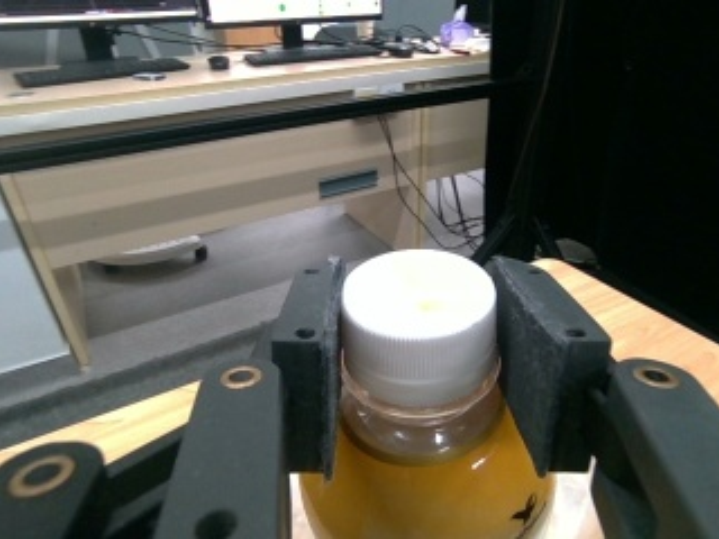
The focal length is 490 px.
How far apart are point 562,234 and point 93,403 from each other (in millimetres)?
1558

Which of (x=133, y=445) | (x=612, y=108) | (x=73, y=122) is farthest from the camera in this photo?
(x=612, y=108)

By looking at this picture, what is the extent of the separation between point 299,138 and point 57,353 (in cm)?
93.0

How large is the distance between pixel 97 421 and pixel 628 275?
157.0cm

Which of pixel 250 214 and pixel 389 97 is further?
pixel 250 214

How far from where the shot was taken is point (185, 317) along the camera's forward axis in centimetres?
162.9

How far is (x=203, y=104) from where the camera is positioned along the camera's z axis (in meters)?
1.23

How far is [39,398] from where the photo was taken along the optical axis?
1.32m

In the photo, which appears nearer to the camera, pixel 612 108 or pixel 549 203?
pixel 612 108

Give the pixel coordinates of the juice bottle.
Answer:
(419,382)

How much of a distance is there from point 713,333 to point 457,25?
134.3 centimetres

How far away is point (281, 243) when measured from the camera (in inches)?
81.10

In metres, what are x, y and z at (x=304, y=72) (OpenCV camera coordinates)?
(-0.155, -0.557, 1.374)

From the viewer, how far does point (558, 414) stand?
0.07 meters

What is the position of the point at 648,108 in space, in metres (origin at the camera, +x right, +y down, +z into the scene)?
(0.804, -0.448, 1.335)

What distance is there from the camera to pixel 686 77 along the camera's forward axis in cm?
122.1

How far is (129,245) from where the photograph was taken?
1362mm

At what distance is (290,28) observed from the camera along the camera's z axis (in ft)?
5.46
